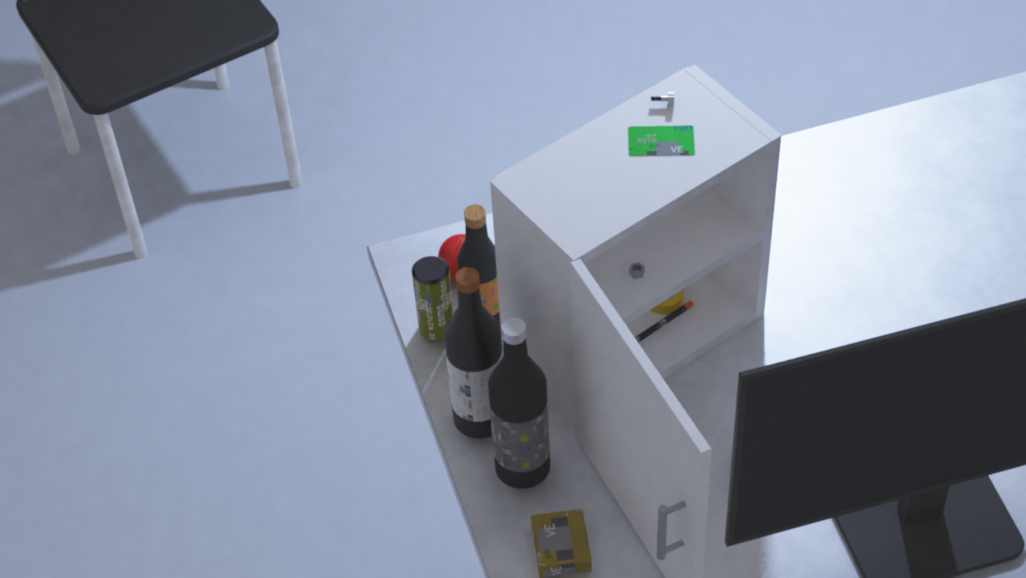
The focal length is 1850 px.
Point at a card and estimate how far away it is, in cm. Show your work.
Location: (661, 141)
Edges: (628, 141), (693, 140)
Size in the image = sqrt((693 - 628)^2 + (141 - 140)^2) = 65 px
Physical size: about 8.5 cm
Distance = focal length * physical size / size in the image = 1850 * 8.5 / 65 = 241.9 cm
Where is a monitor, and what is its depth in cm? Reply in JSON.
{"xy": [890, 445], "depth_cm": 226.8}
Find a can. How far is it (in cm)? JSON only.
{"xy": [432, 296], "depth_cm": 260.5}
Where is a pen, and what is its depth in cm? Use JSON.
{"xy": [664, 321], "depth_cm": 265.8}
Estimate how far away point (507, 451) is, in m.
2.454
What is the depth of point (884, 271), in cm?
273.7
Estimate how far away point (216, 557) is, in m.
3.527
